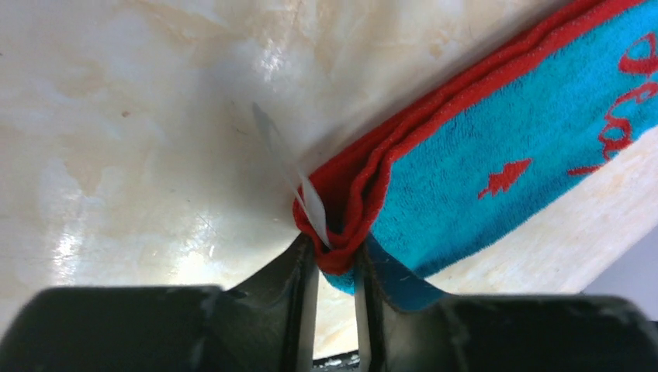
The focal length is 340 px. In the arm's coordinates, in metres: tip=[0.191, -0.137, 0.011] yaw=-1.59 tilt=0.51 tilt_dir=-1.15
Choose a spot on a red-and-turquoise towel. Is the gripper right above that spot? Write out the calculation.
Red-and-turquoise towel: at (481, 155)
Going straight down, the gripper lands at: (334, 229)
Offset right in the image ≈ 0.074 m
Offset up in the image ≈ 0.022 m
Image right, in the arm's axes = (cos(yaw), sin(yaw)) = (cos(-1.59), sin(-1.59)) = (-0.019, -1.000)
Image up, in the arm's axes = (-sin(yaw), cos(yaw)) = (1.000, -0.019)
Move = offset right * image right + offset up * image up = 0.074 * (-0.019, -1.000) + 0.022 * (1.000, -0.019) = (0.021, -0.074) m
New position = tip + move = (0.191, -0.137) + (0.021, -0.074) = (0.212, -0.211) m
Distance to move = sqrt(0.021^2 + (-0.074)^2) = 0.077 m
Lined up (within 0.02 m)? 0.077 >= 0.02, so no
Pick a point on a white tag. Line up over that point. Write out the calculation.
White tag: at (311, 198)
Going straight down, the gripper lands at: (334, 229)
Offset right in the image ≈ -0.012 m
Offset up in the image ≈ 0.027 m
Image right, in the arm's axes = (cos(yaw), sin(yaw)) = (cos(-1.59), sin(-1.59)) = (-0.019, -1.000)
Image up, in the arm's axes = (-sin(yaw), cos(yaw)) = (1.000, -0.019)
Move = offset right * image right + offset up * image up = -0.012 * (-0.019, -1.000) + 0.027 * (1.000, -0.019) = (0.027, 0.011) m
New position = tip + move = (0.191, -0.137) + (0.027, 0.011) = (0.218, -0.126) m
Distance to move = sqrt(0.027^2 + 0.011^2) = 0.029 m
Lined up already (within 0.02 m)? 0.029 >= 0.02, so no
